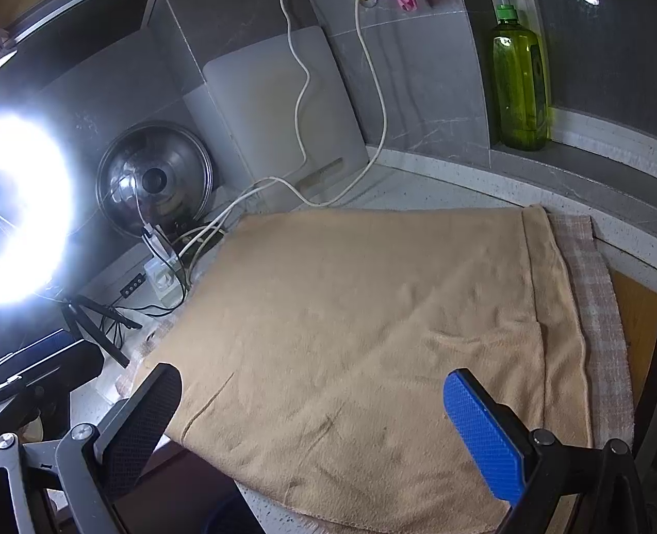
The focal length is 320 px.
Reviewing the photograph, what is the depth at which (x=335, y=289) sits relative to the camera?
0.437 meters

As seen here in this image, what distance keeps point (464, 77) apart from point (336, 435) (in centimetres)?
52.7

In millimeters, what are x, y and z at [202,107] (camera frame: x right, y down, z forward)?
(-263, -342, 575)

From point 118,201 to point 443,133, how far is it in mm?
720

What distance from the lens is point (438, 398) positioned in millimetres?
263

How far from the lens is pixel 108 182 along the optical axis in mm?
605

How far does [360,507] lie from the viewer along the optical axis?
200 millimetres

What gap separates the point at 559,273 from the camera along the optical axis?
0.312m

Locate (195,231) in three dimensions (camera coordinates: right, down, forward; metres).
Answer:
(-0.301, -0.082, 0.676)

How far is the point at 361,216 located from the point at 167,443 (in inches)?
18.40

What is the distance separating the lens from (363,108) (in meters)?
0.644

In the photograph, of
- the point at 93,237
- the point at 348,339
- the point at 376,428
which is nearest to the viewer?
the point at 376,428

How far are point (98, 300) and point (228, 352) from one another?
1.696 feet

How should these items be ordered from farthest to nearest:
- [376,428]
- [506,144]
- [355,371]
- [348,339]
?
1. [506,144]
2. [348,339]
3. [355,371]
4. [376,428]

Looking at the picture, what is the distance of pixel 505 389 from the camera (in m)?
0.243

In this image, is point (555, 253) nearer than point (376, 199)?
Yes

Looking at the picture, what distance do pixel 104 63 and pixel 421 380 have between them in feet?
2.902

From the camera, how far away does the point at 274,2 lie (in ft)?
1.537

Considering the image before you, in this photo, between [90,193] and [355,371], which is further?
[90,193]

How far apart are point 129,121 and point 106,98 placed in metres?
0.091

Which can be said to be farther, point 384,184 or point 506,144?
point 384,184

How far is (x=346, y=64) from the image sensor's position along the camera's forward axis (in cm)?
58.6

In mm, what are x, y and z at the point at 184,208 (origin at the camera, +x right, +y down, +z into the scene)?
(-360, -148, 730)
